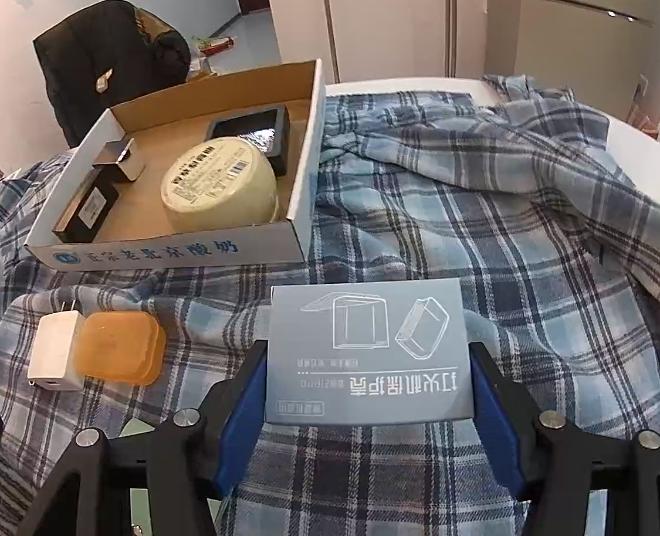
Query: How far into the scene is the blue plaid shirt at (x=484, y=227), counting from the camera?
Result: 21.1 cm
Query: For this photo, is the black tray at (x=255, y=126) or the orange case at (x=117, y=346) closer to the camera?
Result: the orange case
Query: Quick one: pixel (x=617, y=104) or the round cream tin at (x=220, y=189), which is farther out from the camera?
Result: pixel (x=617, y=104)
Query: Which of the cardboard box at (x=307, y=168) or pixel (x=321, y=383) is the shorter distance from the camera?
Result: pixel (x=321, y=383)
Query: What's the camera's distance to pixel (x=262, y=34)?
Result: 273.0 cm
Query: Which is closer to the camera if you compare pixel (x=445, y=123) and pixel (x=608, y=402)?
Result: pixel (x=608, y=402)
Query: Camera-to-pixel (x=403, y=7) range?
Result: 119.7 cm
Query: Along the viewing direction, how far away is pixel (x=419, y=499)?
Result: 12.7 cm
